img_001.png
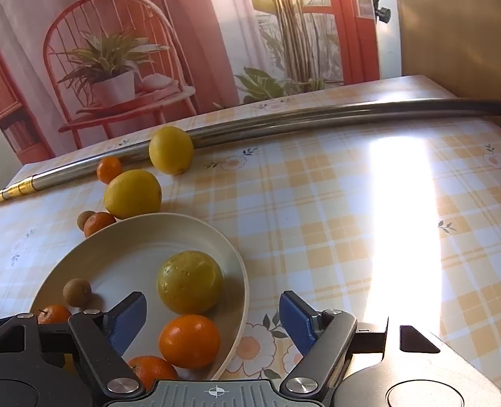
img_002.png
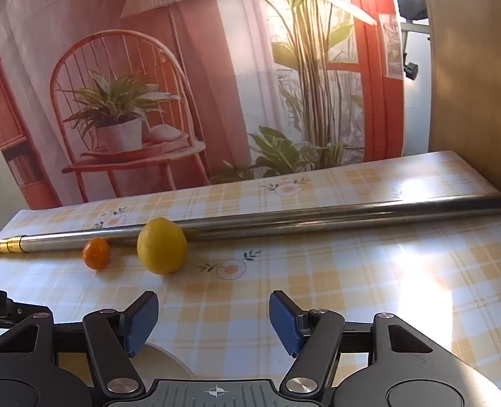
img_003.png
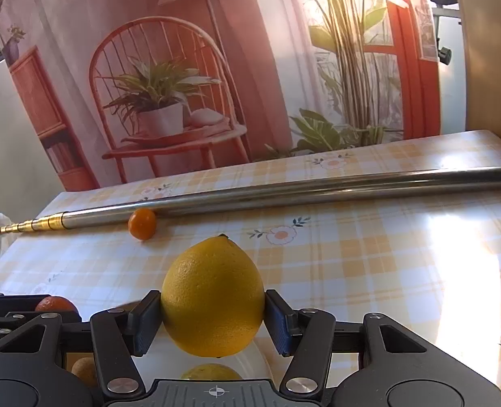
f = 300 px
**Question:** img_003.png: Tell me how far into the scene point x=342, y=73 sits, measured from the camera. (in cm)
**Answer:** Around 62 cm.

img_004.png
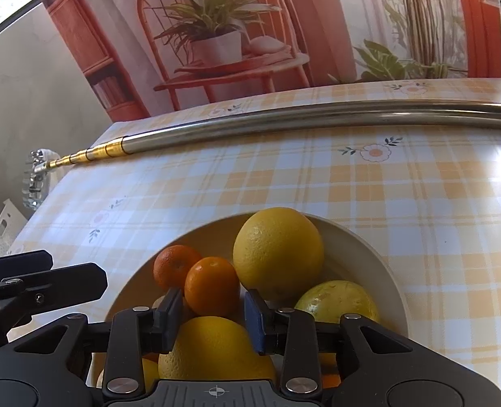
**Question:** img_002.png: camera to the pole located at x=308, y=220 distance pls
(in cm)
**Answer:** Looks like 33 cm.

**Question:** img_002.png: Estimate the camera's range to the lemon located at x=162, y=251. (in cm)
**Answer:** I'd estimate 29 cm.

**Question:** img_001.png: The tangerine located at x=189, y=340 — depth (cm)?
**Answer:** Close to 16 cm.

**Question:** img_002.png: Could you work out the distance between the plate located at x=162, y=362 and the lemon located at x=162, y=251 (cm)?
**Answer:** That's roughly 12 cm.

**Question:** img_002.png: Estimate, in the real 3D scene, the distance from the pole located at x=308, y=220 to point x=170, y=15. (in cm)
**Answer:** roughly 54 cm

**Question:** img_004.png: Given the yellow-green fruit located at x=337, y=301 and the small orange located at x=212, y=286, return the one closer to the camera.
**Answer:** The yellow-green fruit sits closer.

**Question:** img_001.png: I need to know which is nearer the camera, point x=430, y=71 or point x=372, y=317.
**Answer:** Point x=372, y=317 is the nearer one.

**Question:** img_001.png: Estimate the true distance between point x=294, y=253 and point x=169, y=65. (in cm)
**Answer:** It's about 67 cm.

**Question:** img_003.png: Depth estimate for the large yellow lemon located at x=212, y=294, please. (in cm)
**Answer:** About 12 cm.

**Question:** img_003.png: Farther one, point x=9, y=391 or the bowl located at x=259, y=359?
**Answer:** I think the bowl located at x=259, y=359.

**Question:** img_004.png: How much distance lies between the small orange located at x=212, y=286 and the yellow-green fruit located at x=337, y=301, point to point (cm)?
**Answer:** About 7 cm apart.

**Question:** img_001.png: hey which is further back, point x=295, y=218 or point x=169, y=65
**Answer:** I'd go with point x=169, y=65.

